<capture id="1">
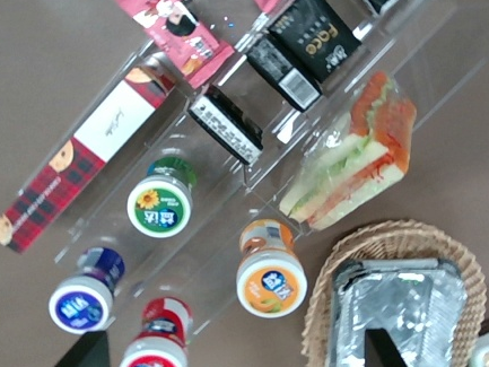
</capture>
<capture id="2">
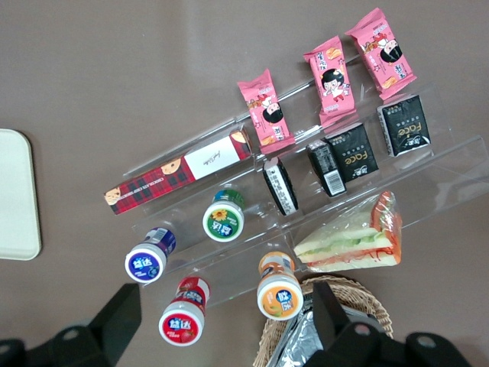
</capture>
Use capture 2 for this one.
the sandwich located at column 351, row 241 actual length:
139 mm
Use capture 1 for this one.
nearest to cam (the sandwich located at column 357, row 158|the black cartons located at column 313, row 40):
the sandwich
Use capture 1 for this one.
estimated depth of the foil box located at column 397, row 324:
579 mm
